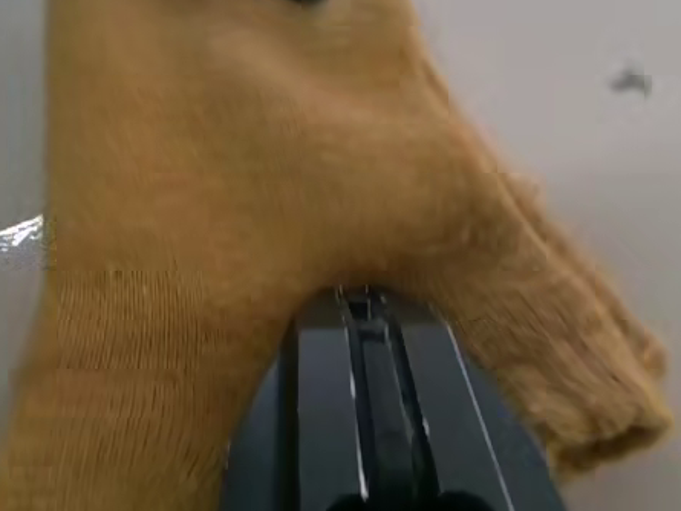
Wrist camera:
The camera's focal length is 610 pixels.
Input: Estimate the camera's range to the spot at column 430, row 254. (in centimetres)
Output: 9.8cm.
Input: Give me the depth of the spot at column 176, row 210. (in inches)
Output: I'd estimate 4.0in.
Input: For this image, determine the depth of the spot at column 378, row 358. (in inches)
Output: Close to 3.0in.
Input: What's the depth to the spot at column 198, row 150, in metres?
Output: It's roughly 0.107m from the lens.
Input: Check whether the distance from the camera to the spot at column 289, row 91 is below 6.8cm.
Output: no
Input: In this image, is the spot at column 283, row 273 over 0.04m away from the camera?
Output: yes
